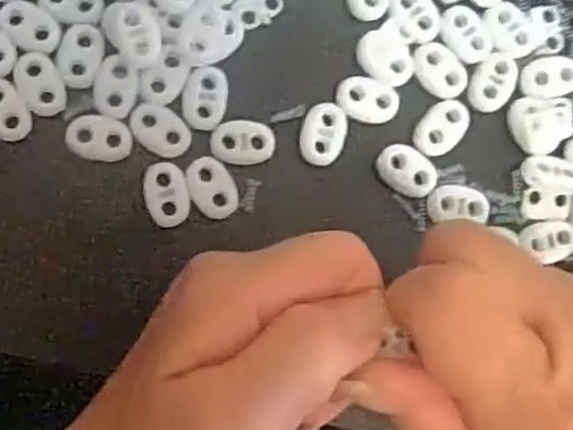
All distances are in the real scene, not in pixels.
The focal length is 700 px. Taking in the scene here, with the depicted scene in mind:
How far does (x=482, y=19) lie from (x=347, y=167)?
0.254 ft

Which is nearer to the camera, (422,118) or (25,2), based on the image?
(25,2)

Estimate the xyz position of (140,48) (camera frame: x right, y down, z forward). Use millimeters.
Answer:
(-51, -57, 239)

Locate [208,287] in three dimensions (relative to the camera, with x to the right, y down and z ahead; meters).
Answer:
(-0.021, 0.019, 0.181)

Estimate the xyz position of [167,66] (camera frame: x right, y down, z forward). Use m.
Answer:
(-0.043, -0.052, 0.247)

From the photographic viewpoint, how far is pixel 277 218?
0.254 m

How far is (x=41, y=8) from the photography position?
0.784 feet

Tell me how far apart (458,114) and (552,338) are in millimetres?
115

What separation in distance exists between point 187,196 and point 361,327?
0.089 meters

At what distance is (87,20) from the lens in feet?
0.798

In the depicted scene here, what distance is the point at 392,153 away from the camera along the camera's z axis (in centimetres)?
26.5

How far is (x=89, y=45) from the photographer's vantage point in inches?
9.53

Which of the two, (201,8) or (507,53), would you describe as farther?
(507,53)

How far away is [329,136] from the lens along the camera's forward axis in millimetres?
260

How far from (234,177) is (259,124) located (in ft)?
0.070

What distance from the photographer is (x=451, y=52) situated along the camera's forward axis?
0.274 metres

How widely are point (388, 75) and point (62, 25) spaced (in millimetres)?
119

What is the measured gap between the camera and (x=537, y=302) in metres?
0.183

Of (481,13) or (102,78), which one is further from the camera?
(481,13)

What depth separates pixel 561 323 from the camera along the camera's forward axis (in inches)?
7.10
